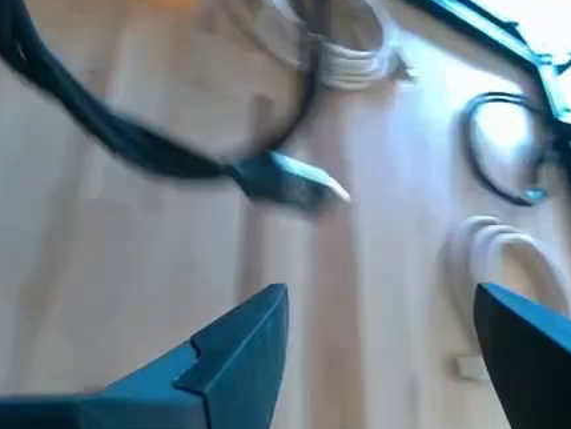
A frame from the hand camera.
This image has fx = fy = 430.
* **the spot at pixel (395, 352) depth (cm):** 28.6
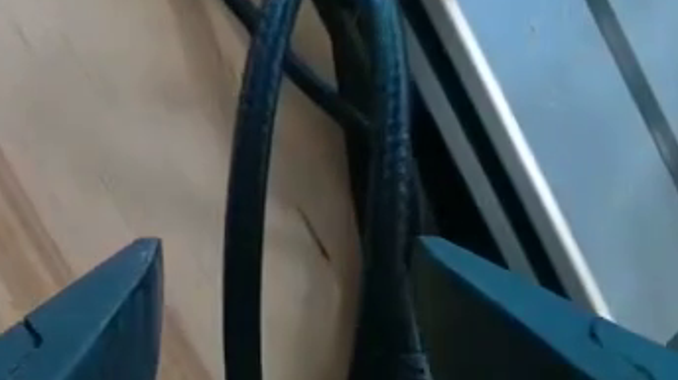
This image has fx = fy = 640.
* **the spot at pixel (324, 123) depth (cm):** 15.8
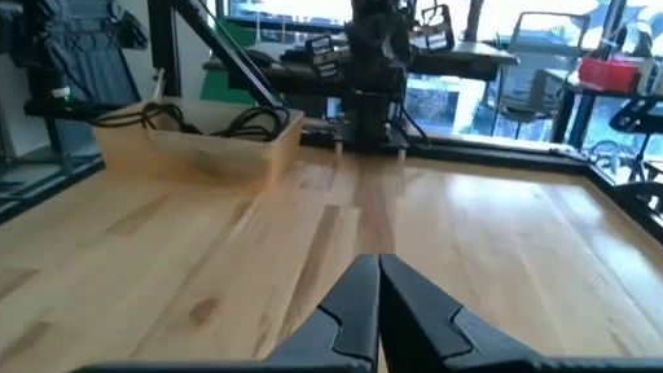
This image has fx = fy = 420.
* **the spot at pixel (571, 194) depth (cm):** 61.8
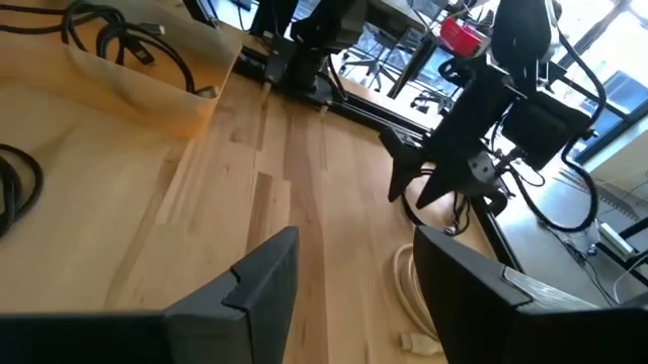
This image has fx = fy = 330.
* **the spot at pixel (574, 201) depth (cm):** 364.3
